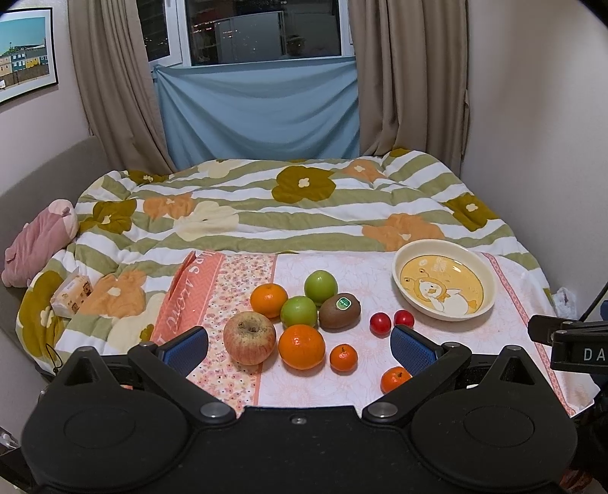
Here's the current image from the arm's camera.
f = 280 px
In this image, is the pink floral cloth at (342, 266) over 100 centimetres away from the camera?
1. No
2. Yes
1. No
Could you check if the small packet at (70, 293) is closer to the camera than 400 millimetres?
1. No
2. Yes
1. No
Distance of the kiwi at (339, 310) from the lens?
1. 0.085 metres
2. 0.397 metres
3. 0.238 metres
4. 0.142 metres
2. 0.397 metres
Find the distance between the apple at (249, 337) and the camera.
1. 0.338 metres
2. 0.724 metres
1. 0.338 metres
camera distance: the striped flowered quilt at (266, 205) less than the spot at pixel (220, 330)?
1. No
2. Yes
1. No
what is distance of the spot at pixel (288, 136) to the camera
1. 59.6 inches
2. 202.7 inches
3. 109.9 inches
1. 59.6 inches
